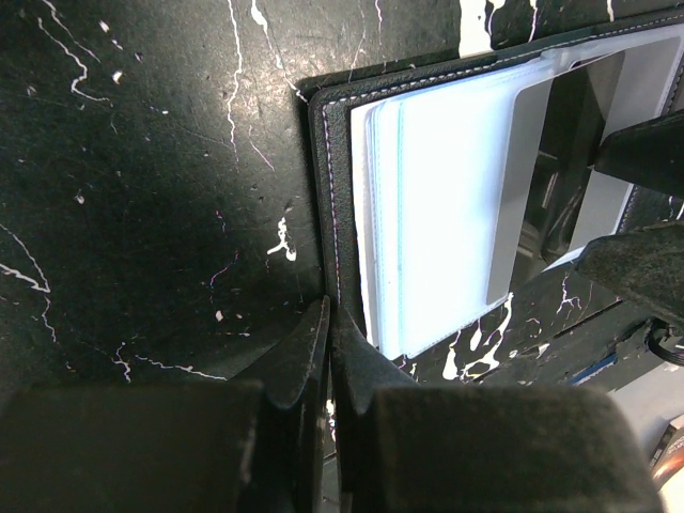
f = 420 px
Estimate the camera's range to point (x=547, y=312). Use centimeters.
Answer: 22.8 cm
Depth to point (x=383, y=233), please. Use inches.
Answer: 5.0 in
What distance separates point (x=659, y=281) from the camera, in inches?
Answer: 4.1 in
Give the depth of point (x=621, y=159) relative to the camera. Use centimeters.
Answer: 15.5 cm
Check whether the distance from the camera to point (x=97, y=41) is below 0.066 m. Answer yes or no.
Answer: No
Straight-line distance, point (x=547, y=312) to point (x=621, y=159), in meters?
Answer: 0.099 m
